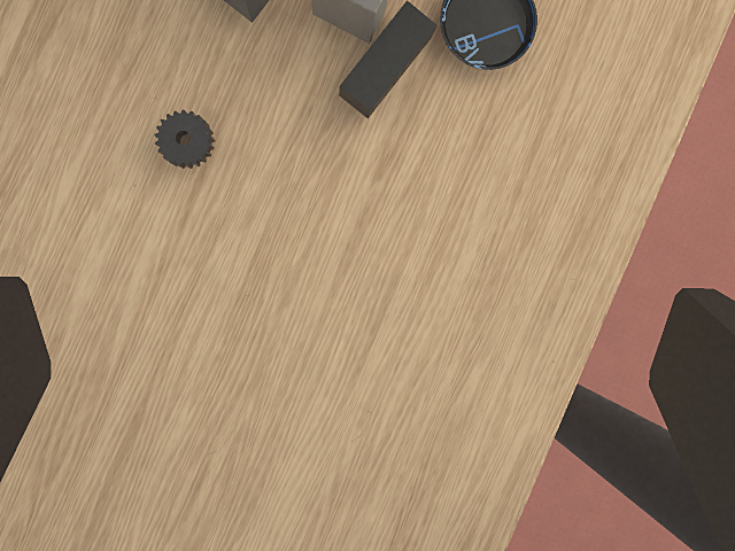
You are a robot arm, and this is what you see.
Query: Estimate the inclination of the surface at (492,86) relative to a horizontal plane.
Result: 0°.
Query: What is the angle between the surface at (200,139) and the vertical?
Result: 90°.
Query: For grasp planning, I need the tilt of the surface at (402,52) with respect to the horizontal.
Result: 0°.
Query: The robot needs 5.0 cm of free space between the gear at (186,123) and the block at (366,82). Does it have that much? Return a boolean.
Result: True
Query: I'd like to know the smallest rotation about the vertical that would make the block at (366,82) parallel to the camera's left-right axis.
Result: 52°.
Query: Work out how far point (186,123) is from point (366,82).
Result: 11.7 cm.
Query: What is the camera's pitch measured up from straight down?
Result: 4°.
